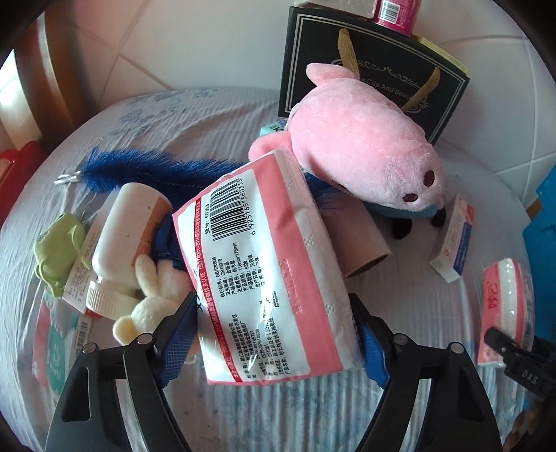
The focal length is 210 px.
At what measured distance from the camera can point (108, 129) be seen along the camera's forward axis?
0.278m

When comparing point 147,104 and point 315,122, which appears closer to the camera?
point 315,122

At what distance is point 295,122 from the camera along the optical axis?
0.398 feet

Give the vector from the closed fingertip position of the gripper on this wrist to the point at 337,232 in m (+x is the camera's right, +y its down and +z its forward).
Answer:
(0.047, -0.038, 0.023)

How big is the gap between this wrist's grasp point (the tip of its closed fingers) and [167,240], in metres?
0.084

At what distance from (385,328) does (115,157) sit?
0.950ft

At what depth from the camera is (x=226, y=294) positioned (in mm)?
99

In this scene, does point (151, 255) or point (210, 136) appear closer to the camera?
point (151, 255)

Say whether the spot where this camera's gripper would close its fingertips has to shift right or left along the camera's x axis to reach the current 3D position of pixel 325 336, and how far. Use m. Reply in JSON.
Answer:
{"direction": "right", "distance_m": 0.022}

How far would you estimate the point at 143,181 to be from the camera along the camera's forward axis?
18.1cm

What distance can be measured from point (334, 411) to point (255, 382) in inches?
3.56

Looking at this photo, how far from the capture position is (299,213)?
0.097m

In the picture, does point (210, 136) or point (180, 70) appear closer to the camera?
point (210, 136)

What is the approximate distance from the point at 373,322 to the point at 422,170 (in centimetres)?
7.1

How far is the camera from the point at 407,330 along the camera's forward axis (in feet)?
0.506

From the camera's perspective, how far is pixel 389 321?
0.519 ft

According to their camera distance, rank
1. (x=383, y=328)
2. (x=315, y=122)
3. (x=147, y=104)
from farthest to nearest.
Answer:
1. (x=147, y=104)
2. (x=315, y=122)
3. (x=383, y=328)

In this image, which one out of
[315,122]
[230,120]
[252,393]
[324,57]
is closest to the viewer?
[315,122]

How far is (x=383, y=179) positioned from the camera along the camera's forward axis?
84 mm

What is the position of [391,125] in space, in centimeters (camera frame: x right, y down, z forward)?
(5.4, -5.2, 7.9)

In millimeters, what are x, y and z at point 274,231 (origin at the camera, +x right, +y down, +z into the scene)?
(0, -3, 97)

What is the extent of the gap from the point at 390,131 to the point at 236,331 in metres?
0.117

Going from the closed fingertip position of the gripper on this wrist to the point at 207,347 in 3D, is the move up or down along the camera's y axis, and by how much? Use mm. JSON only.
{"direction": "down", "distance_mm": 23}

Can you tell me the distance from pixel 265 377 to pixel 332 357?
0.110 ft

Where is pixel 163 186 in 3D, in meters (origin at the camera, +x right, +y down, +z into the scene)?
(-0.107, -0.049, 0.183)

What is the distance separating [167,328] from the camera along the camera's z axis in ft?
0.255

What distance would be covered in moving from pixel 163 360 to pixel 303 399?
0.117 meters
